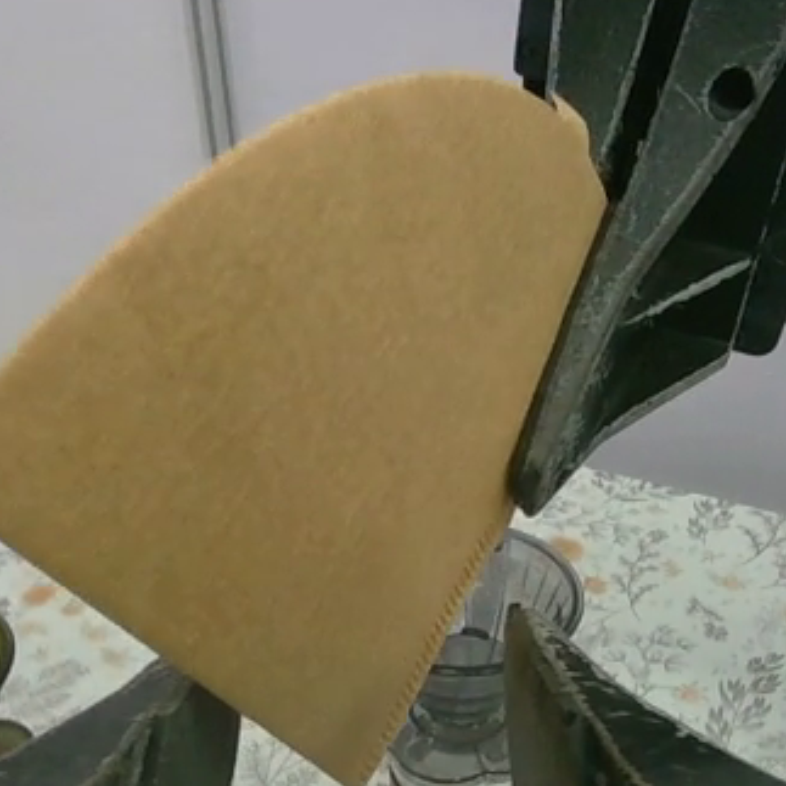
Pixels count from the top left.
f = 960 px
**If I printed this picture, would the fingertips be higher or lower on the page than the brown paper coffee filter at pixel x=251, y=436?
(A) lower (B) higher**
(A) lower

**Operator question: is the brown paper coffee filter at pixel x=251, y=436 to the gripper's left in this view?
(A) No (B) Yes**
(B) Yes

